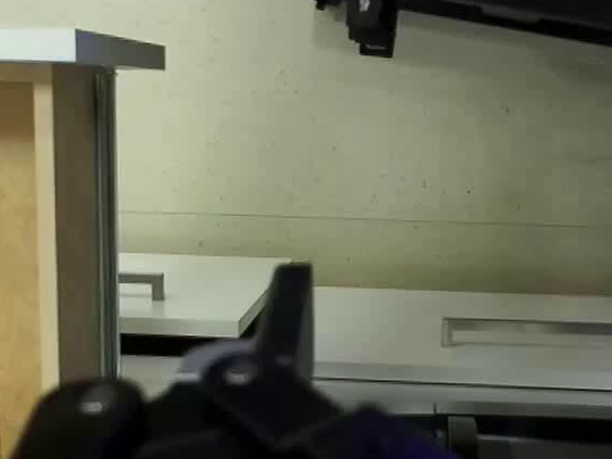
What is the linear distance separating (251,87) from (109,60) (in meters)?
0.700

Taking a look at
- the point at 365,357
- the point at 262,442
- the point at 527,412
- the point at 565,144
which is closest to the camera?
the point at 262,442

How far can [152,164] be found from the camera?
126.1 centimetres

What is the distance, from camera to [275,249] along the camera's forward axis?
1267mm

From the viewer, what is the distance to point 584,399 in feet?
2.716

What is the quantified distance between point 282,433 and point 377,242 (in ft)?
3.771

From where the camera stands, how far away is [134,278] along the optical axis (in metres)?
0.997

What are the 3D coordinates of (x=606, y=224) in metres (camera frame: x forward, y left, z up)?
(1.182, -0.459, 0.008)

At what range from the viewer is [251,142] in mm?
1236

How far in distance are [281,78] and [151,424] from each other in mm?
1125

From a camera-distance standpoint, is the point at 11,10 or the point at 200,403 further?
the point at 11,10

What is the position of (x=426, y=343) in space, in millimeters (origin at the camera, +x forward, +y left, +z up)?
(957, -147, -138)

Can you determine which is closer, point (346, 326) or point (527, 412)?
point (527, 412)

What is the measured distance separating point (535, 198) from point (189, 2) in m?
0.600

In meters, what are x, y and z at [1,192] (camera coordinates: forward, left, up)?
(0.584, 0.213, 0.027)

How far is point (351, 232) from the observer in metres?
1.245

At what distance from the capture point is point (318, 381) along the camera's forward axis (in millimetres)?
884

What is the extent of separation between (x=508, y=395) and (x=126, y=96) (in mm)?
739

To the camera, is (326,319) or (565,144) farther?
(565,144)

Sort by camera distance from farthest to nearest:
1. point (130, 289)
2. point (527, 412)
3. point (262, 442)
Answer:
point (130, 289)
point (527, 412)
point (262, 442)

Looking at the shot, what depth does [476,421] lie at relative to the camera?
0.801 metres

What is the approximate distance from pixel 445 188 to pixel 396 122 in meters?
0.127

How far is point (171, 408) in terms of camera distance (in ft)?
0.388
